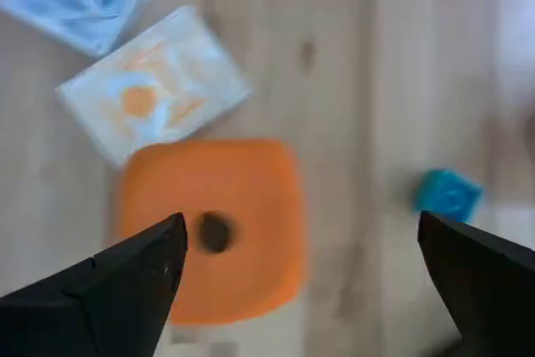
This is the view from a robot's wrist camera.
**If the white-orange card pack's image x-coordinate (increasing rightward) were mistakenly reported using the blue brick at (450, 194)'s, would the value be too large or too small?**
too large

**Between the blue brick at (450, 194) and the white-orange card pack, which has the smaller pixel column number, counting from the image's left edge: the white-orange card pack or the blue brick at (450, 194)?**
the white-orange card pack

